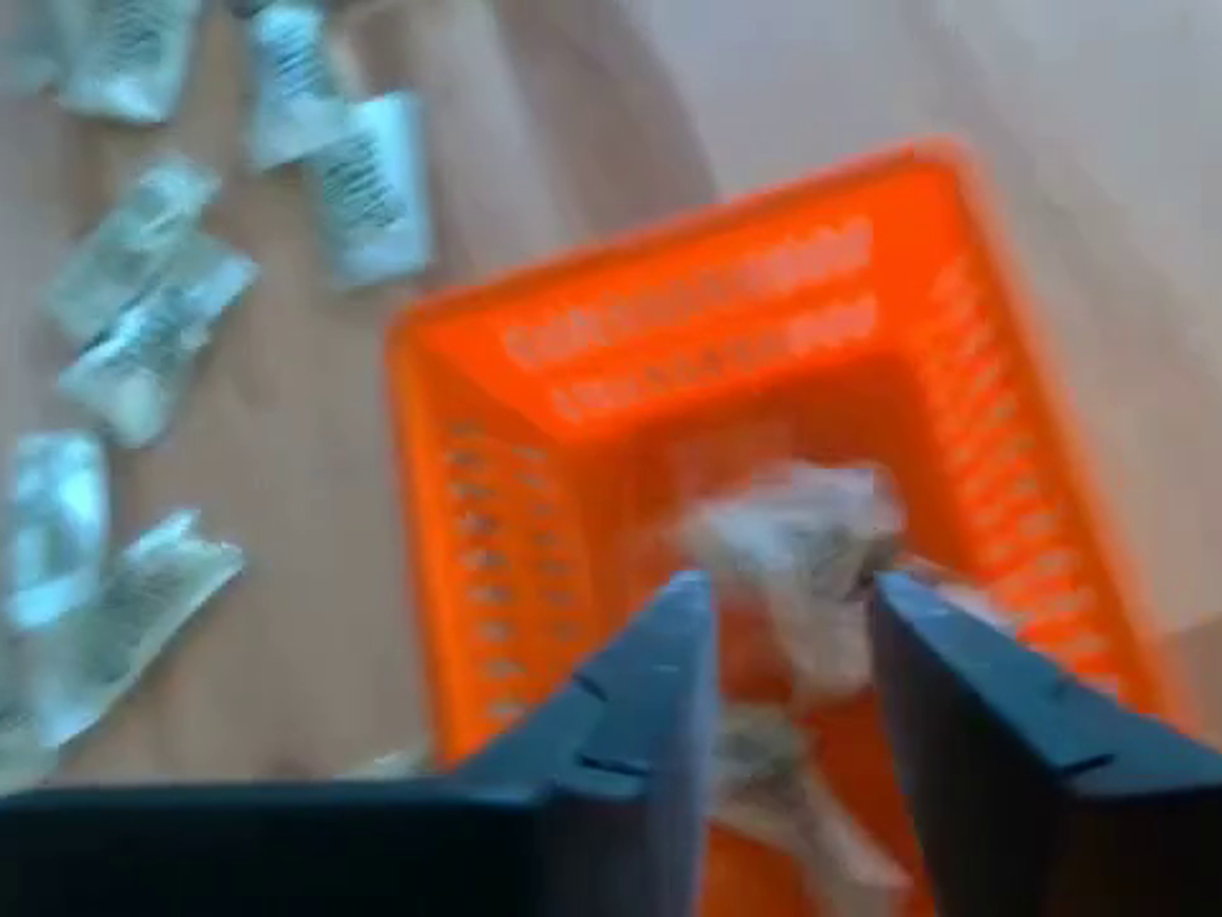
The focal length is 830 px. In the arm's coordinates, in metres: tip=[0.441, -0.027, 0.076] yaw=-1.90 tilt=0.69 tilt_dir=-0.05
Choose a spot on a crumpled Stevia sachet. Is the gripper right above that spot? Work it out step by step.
Crumpled Stevia sachet: pixel (793, 546)
Where the gripper would land: (847, 648)
Error right in the image ≈ -0.010 m
Error up in the image ≈ 0.019 m
Image right, in the arm's axes = (cos(yaw), sin(yaw)) = (cos(-1.90), sin(-1.90)) = (-0.323, -0.946)
Image up, in the arm's axes = (-sin(yaw), cos(yaw)) = (0.946, -0.323)
Move = error right * image right + error up * image up = -0.010 * (-0.323, -0.946) + 0.019 * (0.946, -0.323) = (0.021, 0.003) m
New position = tip + move = (0.441, -0.027) + (0.021, 0.003) = (0.462, -0.024) m
Length of the move = sqrt(0.021^2 + 0.003^2) = 0.021 m
Lined up (within 0.02 m)? 0.021 >= 0.02, so no
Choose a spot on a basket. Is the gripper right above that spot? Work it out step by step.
Basket: pixel (663, 286)
Where the gripper would land: (847, 648)
Error right in the image ≈ -0.031 m
Error up in the image ≈ 0.068 m
Image right, in the arm's axes = (cos(yaw), sin(yaw)) = (cos(-1.90), sin(-1.90)) = (-0.323, -0.946)
Image up, in the arm's axes = (-sin(yaw), cos(yaw)) = (0.946, -0.323)
Move = error right * image right + error up * image up = -0.031 * (-0.323, -0.946) + 0.068 * (0.946, -0.323) = (0.074, 0.007) m
New position = tip + move = (0.441, -0.027) + (0.074, 0.007) = (0.515, -0.020) m
Length of the move = sqrt(0.074^2 + 0.007^2) = 0.074 m
Lined up (within 0.02 m)? 0.074 >= 0.02, so no
